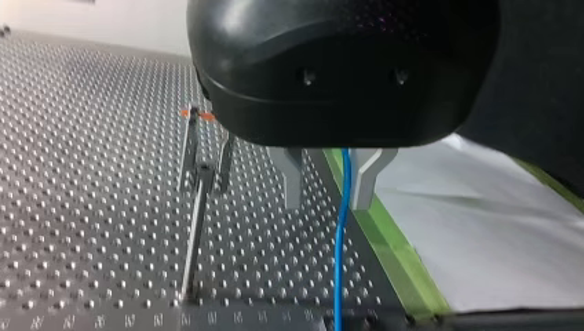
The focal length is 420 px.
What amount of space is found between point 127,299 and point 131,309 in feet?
0.033

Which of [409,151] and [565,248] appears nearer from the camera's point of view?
[565,248]

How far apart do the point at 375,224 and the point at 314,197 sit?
0.258 ft

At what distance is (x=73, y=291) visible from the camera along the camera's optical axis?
1.042ft

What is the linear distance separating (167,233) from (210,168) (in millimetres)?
144

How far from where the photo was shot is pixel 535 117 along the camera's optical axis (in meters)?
0.776

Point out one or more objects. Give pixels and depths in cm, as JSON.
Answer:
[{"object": "plain post", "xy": [194, 228], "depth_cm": 30.1}, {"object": "perforated table", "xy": [83, 171], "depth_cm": 44.6}]

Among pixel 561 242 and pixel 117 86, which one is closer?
pixel 561 242

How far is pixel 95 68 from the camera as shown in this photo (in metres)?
0.692

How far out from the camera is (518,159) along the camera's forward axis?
81.9 centimetres

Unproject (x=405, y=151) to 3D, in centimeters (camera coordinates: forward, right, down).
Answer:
(73.5, 19.1, -4.9)

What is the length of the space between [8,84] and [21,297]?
1.302ft

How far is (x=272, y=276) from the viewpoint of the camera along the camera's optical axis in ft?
1.245

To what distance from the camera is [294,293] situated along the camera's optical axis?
0.368 meters

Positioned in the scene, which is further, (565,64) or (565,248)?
(565,64)

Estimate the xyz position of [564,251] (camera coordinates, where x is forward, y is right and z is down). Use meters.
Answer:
(0.556, 0.354, 0.097)

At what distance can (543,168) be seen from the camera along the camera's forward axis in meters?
0.798

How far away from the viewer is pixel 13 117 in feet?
1.660
